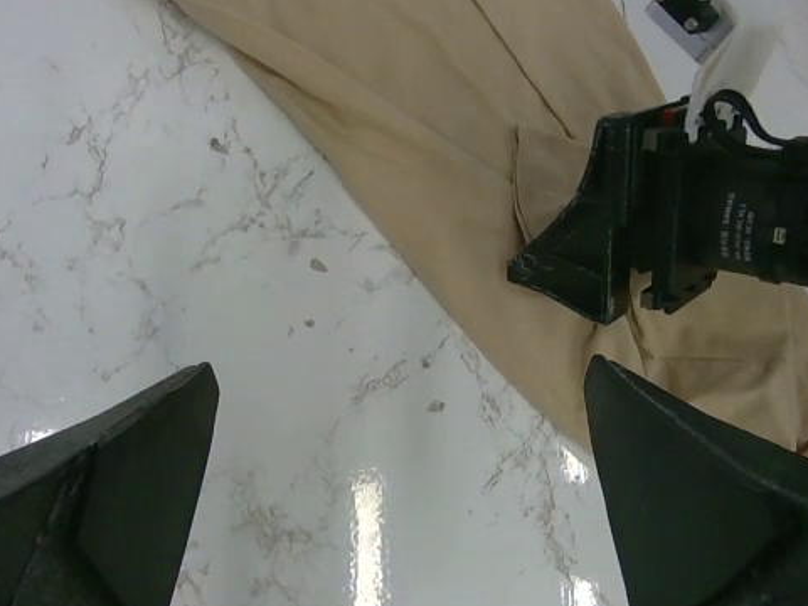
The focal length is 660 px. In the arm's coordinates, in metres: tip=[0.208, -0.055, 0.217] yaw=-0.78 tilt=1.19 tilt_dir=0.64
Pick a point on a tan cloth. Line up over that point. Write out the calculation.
Tan cloth: at (435, 32)
Going straight down, the gripper lands at: (258, 440)
Error right in the picture ~ 0.099 m
Error up in the picture ~ 0.267 m
Picture right, in the arm's axes = (cos(yaw), sin(yaw)) = (cos(-0.78), sin(-0.78)) = (0.711, -0.703)
Picture up, in the arm's axes = (-sin(yaw), cos(yaw)) = (0.703, 0.711)
Move = error right * picture right + error up * picture up = 0.099 * (0.711, -0.703) + 0.267 * (0.703, 0.711) = (0.258, 0.120) m
Goal = tip + move = (0.208, -0.055) + (0.258, 0.120) = (0.466, 0.065) m
Length of the move = sqrt(0.258**2 + 0.120**2) = 0.285 m
Lined up before the move (within 0.02 m)? 0.285 >= 0.02, so no
